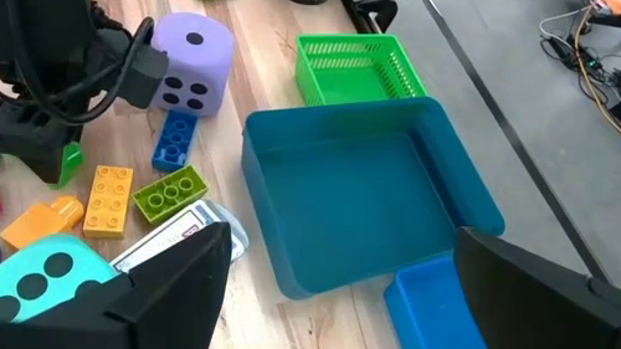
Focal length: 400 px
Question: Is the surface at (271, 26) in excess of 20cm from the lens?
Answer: Yes.

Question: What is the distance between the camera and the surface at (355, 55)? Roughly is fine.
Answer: Depth: 55cm.

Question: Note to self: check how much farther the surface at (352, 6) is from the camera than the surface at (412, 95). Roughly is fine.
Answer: Estimated 10cm.

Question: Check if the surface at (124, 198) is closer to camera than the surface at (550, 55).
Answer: Yes.

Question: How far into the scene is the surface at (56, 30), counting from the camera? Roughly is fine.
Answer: I'd say 22cm.

